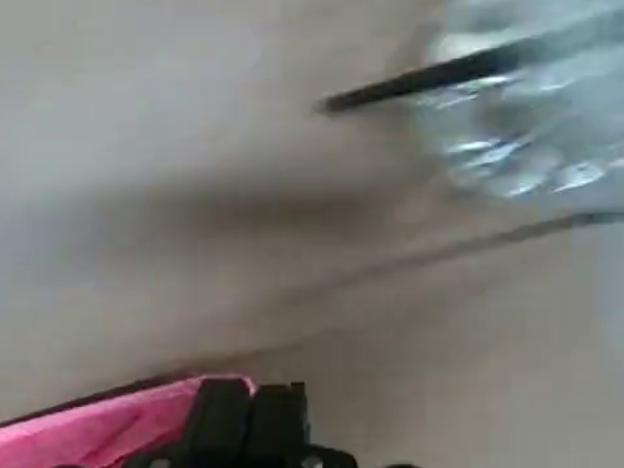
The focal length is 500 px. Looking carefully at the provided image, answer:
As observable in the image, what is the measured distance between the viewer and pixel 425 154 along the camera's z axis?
196 mm

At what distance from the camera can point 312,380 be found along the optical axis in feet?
0.65

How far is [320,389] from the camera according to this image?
19.9 centimetres

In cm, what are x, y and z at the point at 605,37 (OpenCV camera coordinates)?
(11.3, -7.6, 20.2)

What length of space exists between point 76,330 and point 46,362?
0.64 inches

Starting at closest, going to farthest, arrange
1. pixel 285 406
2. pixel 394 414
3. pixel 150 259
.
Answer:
pixel 285 406
pixel 150 259
pixel 394 414

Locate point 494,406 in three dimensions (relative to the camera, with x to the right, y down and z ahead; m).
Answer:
(0.078, 0.074, 0.215)

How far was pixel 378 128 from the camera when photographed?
0.628 ft

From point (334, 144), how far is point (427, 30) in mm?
54

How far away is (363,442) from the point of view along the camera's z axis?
0.21 m

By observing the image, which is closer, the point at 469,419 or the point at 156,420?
the point at 156,420

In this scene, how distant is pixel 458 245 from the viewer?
20.3cm

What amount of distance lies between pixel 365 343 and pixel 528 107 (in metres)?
0.11

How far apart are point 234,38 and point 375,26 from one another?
0.168 ft

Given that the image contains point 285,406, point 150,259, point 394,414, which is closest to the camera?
point 285,406

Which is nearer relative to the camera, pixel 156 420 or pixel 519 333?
pixel 156 420

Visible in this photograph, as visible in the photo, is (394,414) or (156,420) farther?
(394,414)

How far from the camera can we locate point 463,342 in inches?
8.22

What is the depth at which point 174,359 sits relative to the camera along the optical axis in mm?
187

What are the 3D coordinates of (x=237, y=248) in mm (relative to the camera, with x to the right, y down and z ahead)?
(-28, 6, 186)

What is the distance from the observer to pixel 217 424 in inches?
4.62

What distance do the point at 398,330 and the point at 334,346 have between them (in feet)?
0.09

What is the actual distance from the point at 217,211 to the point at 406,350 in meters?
0.09
